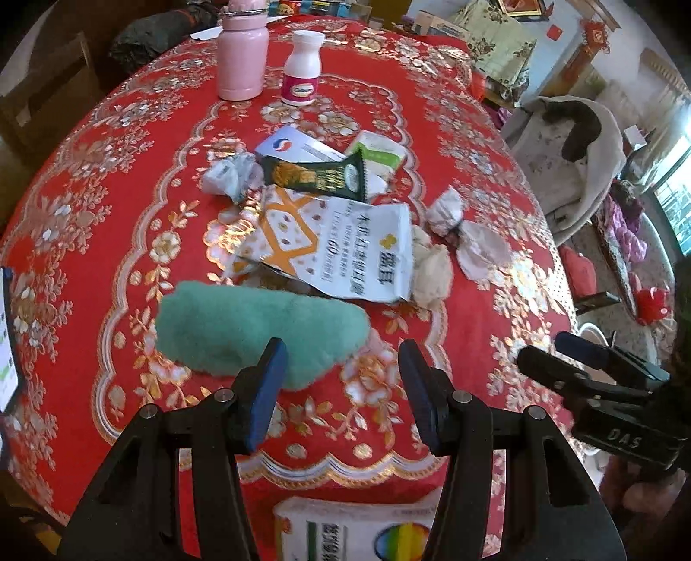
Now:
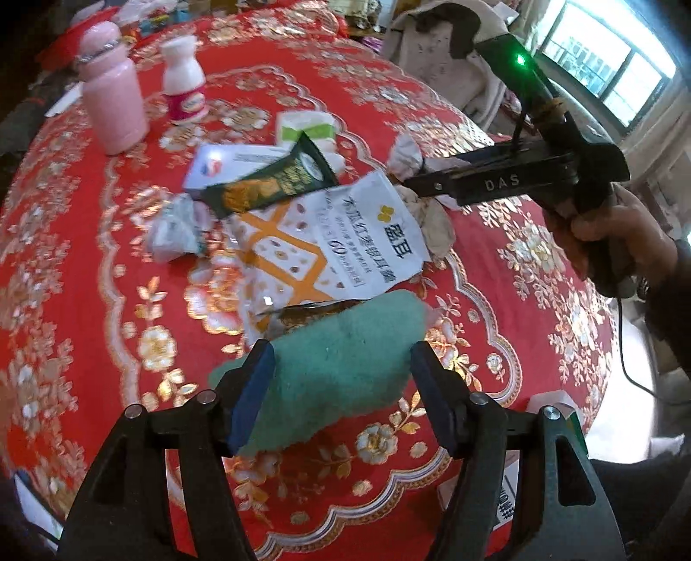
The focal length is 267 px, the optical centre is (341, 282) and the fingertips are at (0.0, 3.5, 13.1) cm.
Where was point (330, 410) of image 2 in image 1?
[236, 358]
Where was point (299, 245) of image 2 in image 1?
[305, 230]
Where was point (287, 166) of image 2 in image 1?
[331, 168]
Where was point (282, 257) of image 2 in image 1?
[283, 229]
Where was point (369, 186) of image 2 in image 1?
[388, 214]
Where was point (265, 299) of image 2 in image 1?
[249, 248]
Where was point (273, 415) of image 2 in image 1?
[194, 334]
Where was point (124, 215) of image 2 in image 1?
[203, 147]
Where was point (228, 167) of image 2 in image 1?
[293, 151]
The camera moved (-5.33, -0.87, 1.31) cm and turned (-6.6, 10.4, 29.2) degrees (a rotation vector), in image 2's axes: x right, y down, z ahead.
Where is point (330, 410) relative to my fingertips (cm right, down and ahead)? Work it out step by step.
Same point in image 1: (236, 358)
Lens distortion: small
With the camera's turn undone = (236, 358) rotated by (6.6, -10.4, -29.2) degrees = (229, 386)
Shift in x = 229 - 330 = -101 px
Pixels from centre = 229 - 341 = -112 px
Depth = (focal length · move right - pixels from centre · move ahead) / shift = (267 · (-5.33) - (-112) · 1.31) / (-101) = (-1423.11 - (-146.72)) / (-101) = -1276.39 / (-101) = 12.6 cm
Right of the camera ≈ -0.6 cm
Down from the camera ≈ 6.6 cm
From the fingertips = (right, down, depth) - fingertips = (-0.6, 6.6, 12.6) - (0.0, 3.5, 13.1) = (-0.6, 3.1, -0.5) cm
Between the fingers? no
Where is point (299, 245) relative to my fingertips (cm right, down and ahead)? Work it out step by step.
Same point in image 1: (305, 230)
Lens distortion: small
With the camera's turn undone = (305, 230) rotated by (6.6, -10.4, -29.2) degrees = (223, 234)
Shift in x = 223 - 299 = -76 px
Pixels from centre = 223 - 341 = -118 px
Depth = (focal length · move right - pixels from centre · move ahead) / shift = (267 · (-5.33) - (-118) · 1.31) / (-76) = (-1423.11 - (-154.58)) / (-76) = -1268.53 / (-76) = 16.7 cm
Right of the camera = (x - centre x) · depth / focal length = (299 - 341) · 16.7 / 267 = -2.6 cm
Down from the camera = (y - centre y) · depth / focal length = (245 - 282) · 16.7 / 267 = -2.3 cm
From the fingertips = (right, down, depth) - fingertips = (-2.6, -2.3, 16.7) - (0.0, 3.5, 13.1) = (-2.6, -5.8, 3.6) cm
Between the fingers? no
